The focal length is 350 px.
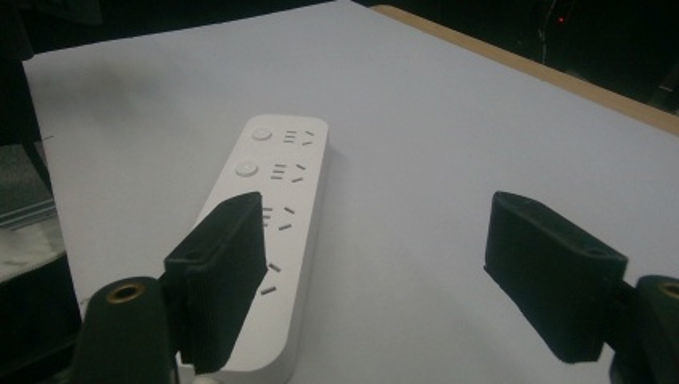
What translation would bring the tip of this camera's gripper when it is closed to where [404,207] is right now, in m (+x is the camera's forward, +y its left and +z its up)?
(0.158, -0.042, -0.005)

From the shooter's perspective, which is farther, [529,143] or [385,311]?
[529,143]

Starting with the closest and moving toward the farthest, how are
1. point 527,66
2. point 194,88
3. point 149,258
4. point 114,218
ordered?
point 149,258
point 114,218
point 194,88
point 527,66

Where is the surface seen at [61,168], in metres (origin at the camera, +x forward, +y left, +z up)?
(0.284, 0.228, 0.019)

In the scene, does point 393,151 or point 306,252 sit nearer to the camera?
point 306,252

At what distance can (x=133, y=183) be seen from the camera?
276mm

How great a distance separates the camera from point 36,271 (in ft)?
0.812

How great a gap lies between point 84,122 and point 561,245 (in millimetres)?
401

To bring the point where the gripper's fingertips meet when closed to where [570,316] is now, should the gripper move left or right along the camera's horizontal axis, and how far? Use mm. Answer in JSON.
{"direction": "right", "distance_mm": 39}

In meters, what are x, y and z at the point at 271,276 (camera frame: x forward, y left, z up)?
(0.182, 0.035, -0.044)

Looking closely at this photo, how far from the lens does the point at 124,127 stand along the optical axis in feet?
1.088

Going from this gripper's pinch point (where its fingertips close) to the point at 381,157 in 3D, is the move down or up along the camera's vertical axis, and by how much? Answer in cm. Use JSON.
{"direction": "up", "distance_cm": 3.7}

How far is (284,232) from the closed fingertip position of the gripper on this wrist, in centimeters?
10.2

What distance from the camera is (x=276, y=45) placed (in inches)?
19.56

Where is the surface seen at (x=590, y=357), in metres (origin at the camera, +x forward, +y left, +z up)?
(0.071, -0.051, -0.034)

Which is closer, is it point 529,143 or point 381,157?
point 381,157

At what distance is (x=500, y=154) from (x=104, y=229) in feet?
1.091

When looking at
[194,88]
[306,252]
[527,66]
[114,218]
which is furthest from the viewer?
[527,66]

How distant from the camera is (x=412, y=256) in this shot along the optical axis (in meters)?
0.236

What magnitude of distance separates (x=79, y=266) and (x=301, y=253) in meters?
0.146

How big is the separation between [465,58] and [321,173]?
0.359 meters

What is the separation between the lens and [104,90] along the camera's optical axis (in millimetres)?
380

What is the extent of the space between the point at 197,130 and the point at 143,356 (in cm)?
31.6

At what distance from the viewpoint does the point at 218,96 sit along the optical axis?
0.383m

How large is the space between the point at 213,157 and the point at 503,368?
26.2 centimetres

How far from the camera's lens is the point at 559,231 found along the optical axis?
0.250ft

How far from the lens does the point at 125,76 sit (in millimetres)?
407
